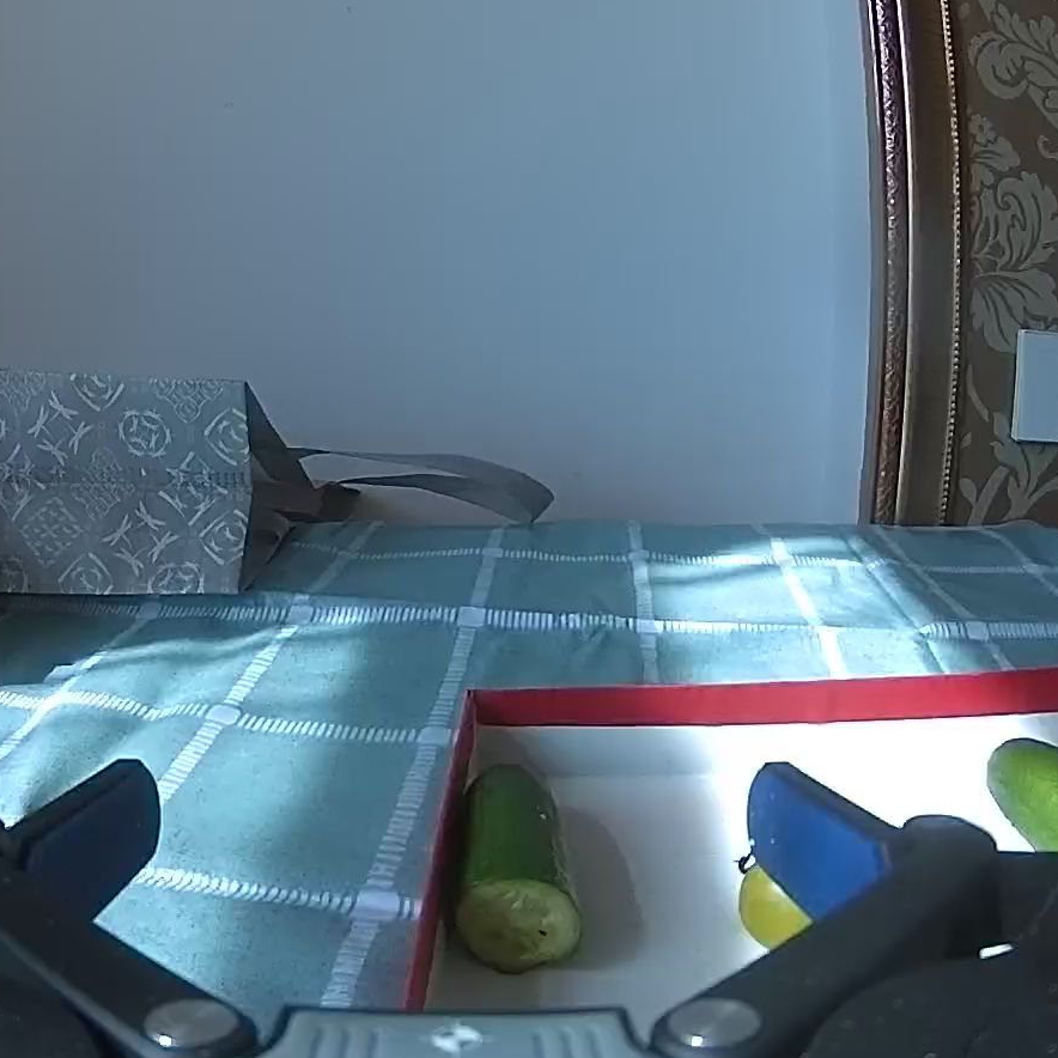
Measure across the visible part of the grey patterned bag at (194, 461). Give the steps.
Real size ≈ 11.5 cm
Edge pixels: (186, 593), (200, 379)
Apparent size = √((200 - 186)² + (593 - 379)²) = 214 px
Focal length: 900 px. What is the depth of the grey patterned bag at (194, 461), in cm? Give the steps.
Distance from the camera = focal length · real size / apparent size = 900 · 11.5 / 214 = 48.4 cm
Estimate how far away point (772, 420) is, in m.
0.68
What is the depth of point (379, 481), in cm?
58.9
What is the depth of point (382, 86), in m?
0.67
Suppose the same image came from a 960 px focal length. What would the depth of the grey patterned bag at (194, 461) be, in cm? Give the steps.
Distance from the camera = focal length · real size / apparent size = 960 · 11.5 / 214 = 51.6 cm
